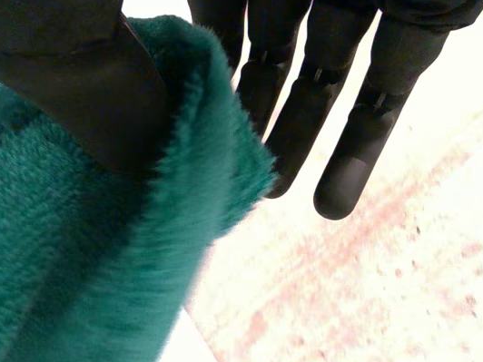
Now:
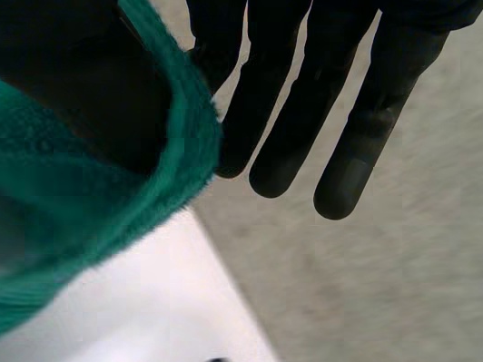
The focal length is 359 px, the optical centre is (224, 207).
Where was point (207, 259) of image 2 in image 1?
out of view
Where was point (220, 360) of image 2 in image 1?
out of view
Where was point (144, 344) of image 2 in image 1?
out of view
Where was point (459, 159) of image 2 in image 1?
out of view
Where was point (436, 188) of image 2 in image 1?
out of view
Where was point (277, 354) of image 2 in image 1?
out of view
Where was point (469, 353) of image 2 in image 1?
out of view
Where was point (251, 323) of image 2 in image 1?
out of view
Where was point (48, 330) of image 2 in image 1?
out of view
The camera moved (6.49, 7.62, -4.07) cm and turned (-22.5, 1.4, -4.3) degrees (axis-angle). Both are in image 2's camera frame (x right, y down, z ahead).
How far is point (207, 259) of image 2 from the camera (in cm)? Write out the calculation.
Match in image 1: out of view, so can't triangulate
Depth ~ 68.3 cm
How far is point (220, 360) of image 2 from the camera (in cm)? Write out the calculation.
Match in image 1: out of view, so can't triangulate
Depth ~ 47.8 cm
